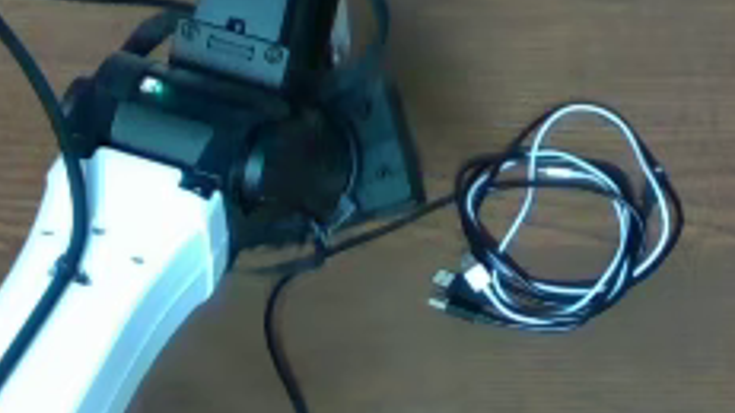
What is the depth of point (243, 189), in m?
0.56
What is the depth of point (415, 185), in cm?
71.3
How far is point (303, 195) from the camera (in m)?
0.67
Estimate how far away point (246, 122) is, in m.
0.55
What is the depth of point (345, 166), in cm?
70.0
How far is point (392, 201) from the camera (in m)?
0.71
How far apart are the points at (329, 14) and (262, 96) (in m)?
0.09
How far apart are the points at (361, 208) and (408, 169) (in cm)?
3.1
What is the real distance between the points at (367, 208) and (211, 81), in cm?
16.6
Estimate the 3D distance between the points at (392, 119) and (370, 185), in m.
0.03
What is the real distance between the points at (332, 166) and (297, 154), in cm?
8.2
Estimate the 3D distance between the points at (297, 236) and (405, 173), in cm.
6.8
